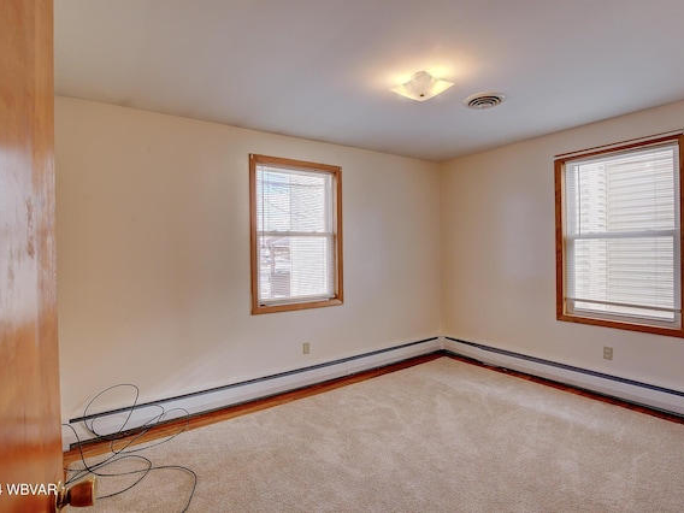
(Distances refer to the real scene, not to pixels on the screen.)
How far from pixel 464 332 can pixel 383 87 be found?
10.5 feet

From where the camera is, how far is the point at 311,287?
3.76m

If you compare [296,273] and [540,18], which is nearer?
[540,18]

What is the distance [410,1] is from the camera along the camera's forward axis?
164cm

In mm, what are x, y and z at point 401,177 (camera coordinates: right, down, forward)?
(734, -969, 4412)

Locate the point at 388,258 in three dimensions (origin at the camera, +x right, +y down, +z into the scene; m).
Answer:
(0.56, 0.02, 4.31)

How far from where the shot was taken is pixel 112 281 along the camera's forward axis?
8.86 ft

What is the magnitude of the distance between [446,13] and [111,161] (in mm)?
2484

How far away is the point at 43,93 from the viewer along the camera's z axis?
70 centimetres

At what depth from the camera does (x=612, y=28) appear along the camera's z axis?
1.84 meters

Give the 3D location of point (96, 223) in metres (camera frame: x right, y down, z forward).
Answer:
(-1.80, -0.24, 2.65)

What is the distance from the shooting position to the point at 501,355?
13.2 ft

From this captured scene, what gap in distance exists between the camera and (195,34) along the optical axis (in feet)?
6.11

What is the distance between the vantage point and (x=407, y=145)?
3.93m

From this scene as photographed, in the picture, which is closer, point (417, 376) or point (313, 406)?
point (313, 406)

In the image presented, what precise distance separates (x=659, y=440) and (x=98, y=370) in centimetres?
397

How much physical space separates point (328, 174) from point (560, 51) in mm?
2298

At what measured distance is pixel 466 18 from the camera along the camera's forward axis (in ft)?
5.77

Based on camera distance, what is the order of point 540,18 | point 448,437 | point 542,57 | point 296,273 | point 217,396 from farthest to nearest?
1. point 296,273
2. point 217,396
3. point 448,437
4. point 542,57
5. point 540,18

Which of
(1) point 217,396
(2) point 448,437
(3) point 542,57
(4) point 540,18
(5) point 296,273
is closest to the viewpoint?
(4) point 540,18

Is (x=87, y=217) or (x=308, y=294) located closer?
(x=87, y=217)

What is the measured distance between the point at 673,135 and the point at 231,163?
361 cm

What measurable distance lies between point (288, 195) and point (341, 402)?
6.60 ft
